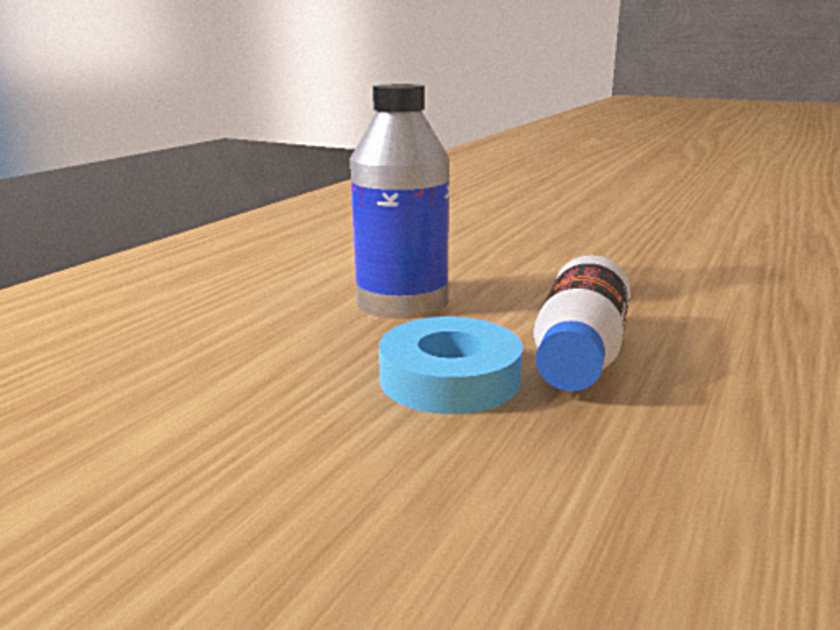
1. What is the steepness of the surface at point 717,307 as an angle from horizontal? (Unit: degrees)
0 deg.
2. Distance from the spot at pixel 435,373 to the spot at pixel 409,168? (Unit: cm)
13.2 cm.
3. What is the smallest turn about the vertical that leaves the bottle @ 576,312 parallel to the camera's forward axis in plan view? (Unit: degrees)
19 deg.
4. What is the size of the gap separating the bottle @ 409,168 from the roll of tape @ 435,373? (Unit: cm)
4.6 cm.
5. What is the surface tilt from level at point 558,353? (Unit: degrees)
90 deg.
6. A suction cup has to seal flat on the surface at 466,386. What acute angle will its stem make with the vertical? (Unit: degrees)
90 deg.
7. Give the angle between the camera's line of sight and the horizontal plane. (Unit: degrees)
22 deg.
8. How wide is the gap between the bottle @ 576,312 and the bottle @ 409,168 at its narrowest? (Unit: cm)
6.7 cm.
